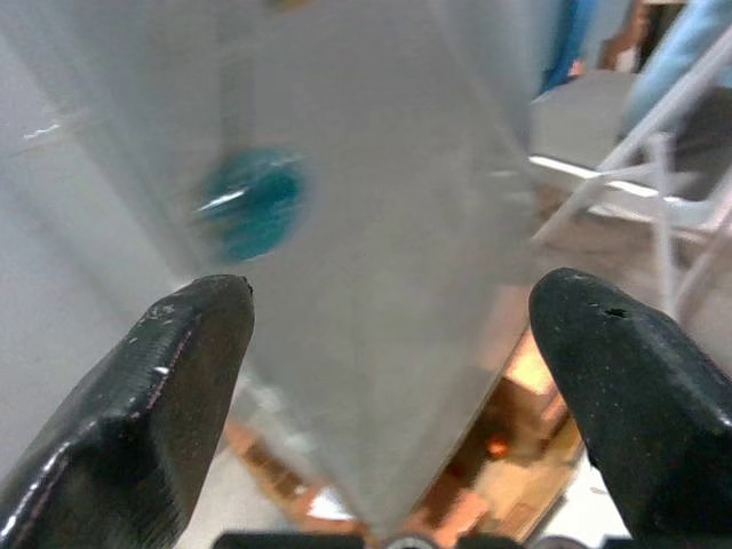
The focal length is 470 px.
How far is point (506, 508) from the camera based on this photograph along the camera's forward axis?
77.0 centimetres

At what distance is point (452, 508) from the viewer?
74.1 centimetres

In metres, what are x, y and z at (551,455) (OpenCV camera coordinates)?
(0.315, 0.308, 0.803)

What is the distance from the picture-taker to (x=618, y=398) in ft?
0.240

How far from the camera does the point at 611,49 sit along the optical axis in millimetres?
1000

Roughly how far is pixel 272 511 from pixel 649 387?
2.999 ft

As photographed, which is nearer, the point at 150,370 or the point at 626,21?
the point at 150,370

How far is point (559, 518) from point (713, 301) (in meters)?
0.553

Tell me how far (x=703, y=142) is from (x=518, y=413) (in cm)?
55.2

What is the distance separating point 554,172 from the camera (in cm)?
80.9

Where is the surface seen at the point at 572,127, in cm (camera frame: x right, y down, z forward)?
(37.1, -27.5, 84.4)

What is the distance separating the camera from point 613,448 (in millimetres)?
75

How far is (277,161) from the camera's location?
0.284m

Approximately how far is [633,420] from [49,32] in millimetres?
267

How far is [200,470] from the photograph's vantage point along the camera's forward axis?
77mm

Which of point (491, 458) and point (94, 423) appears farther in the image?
point (491, 458)
